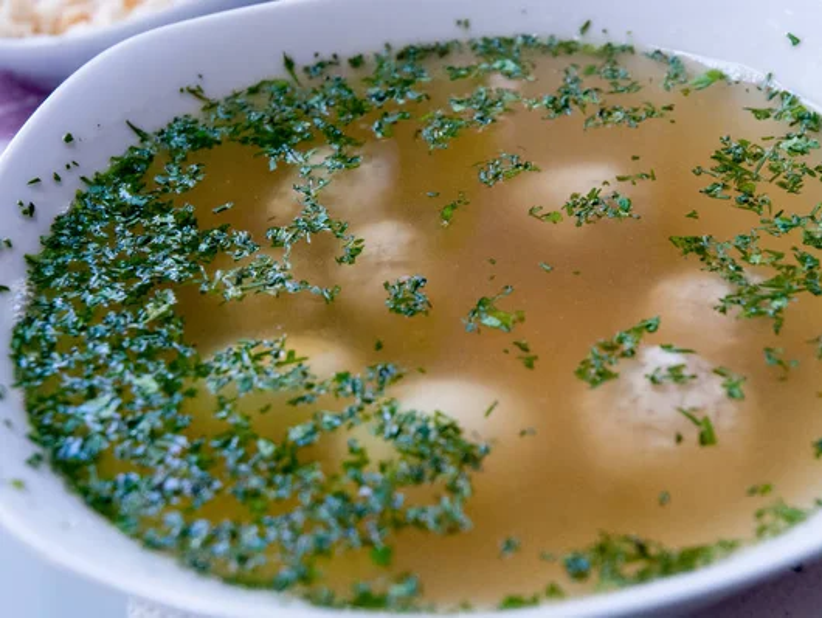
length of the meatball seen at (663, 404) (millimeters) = 32
